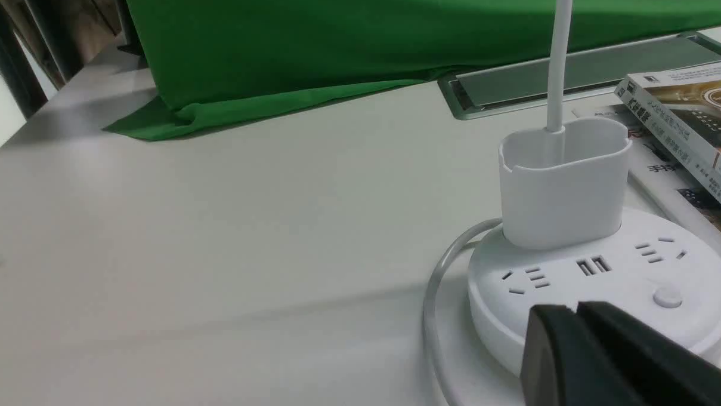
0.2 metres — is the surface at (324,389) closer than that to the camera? No.
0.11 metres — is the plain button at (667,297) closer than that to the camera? No.
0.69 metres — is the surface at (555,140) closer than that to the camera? Yes.
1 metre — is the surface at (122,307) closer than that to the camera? Yes.
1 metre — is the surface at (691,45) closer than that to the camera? Yes.
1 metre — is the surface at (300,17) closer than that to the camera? Yes.
